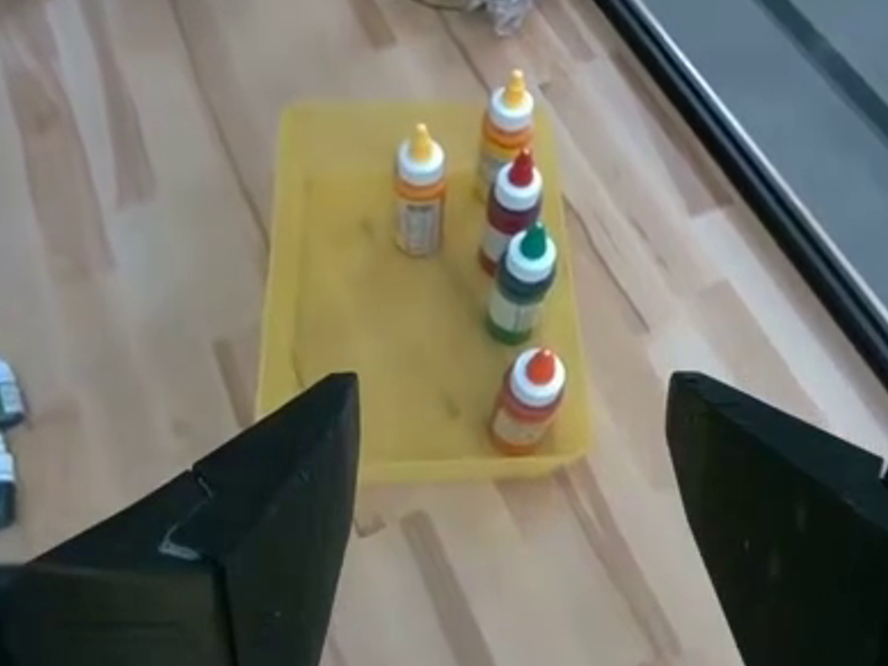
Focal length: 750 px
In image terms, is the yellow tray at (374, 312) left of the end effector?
Yes

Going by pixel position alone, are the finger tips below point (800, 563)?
No

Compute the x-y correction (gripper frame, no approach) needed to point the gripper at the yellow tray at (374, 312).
Left by 68 mm, down by 141 mm

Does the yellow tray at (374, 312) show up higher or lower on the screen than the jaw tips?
Higher

